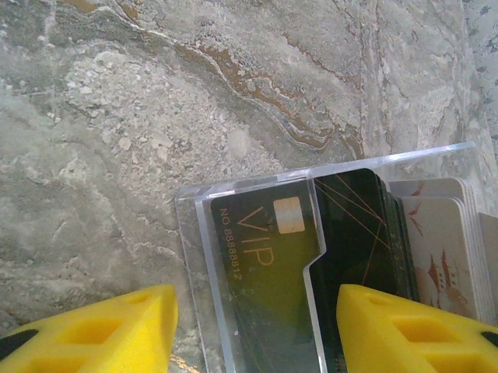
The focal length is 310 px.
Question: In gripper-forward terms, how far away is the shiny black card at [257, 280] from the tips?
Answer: 0.6 cm.

